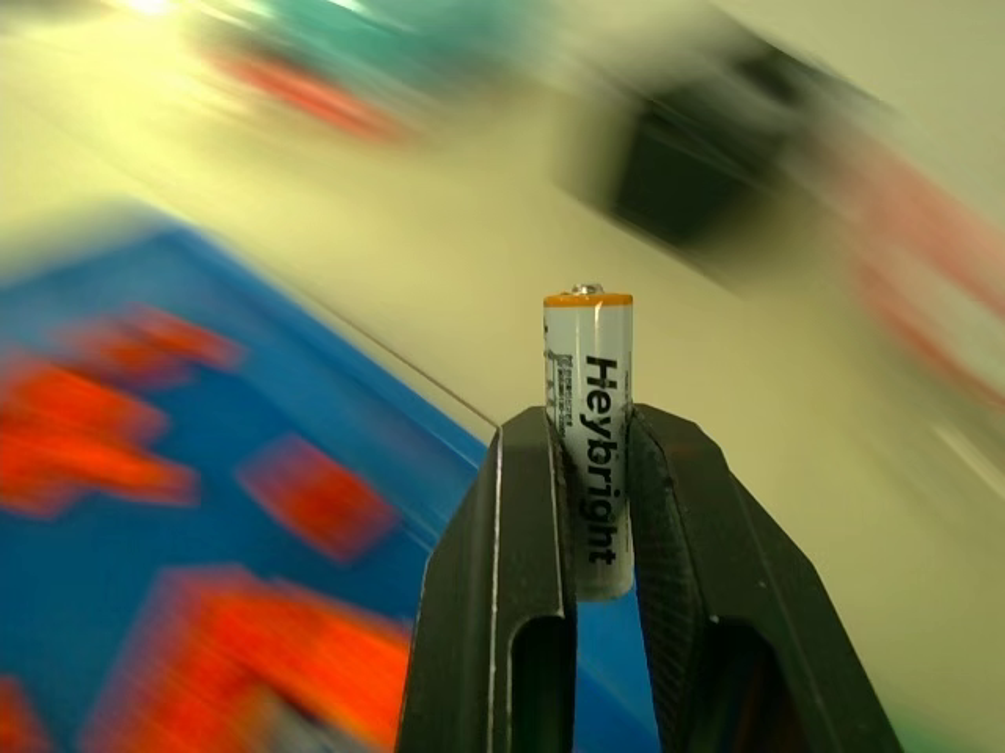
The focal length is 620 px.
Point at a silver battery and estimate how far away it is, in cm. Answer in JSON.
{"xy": [589, 455], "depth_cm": 8.8}
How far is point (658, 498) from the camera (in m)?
0.072
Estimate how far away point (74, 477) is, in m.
0.232
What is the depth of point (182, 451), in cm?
24.7
